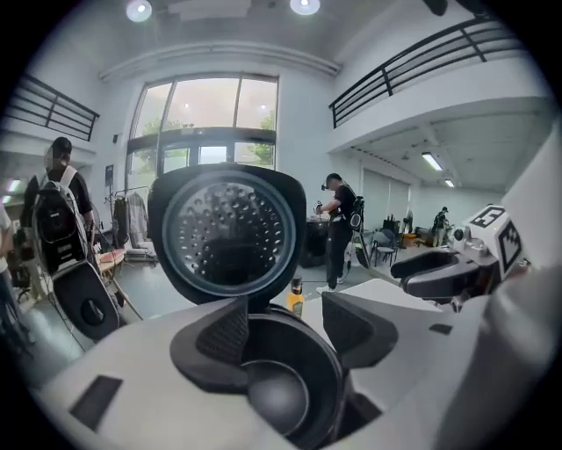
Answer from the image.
Prompt: Pixel x=362, y=156 — depth, in m? Digits only.
Response: 3.06

Prompt: I need to know which is nearer the camera, pixel x=343, y=140 or pixel x=210, y=194.
Response: pixel x=210, y=194

Prompt: distance from camera to pixel x=166, y=284, in m? Digits only.
Response: 1.57

Prompt: Of pixel x=341, y=288 and pixel x=247, y=162, which is a longer way from the camera?
Response: pixel x=247, y=162

Prompt: How much distance separates the camera from pixel x=259, y=109, in m? Digits only.
Response: 2.42

Prompt: dist pixel x=343, y=140 to pixel x=259, y=109, in m? Digits only.
Response: 2.01

